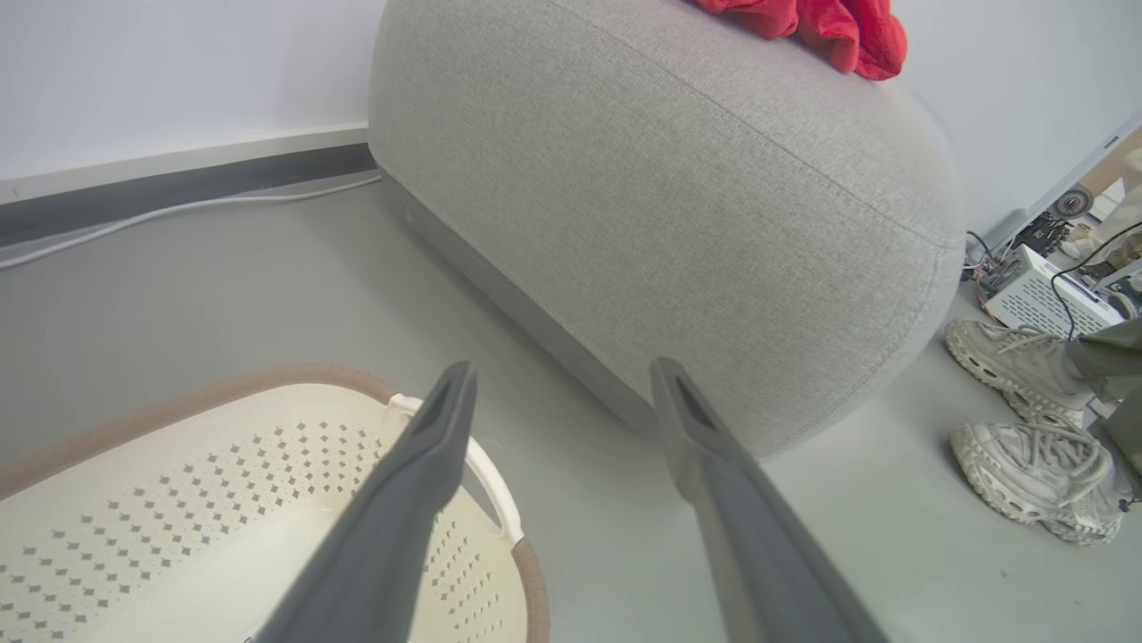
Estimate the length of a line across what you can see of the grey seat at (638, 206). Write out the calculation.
True size: about 53.7 cm
Endpoints: (368, 106), (942, 320)
Apparent size = sqrt((942 - 368)^2 + (320 - 106)^2) = 613 px
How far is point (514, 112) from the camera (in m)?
0.343
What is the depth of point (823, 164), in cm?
26.8
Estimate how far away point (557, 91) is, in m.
0.319
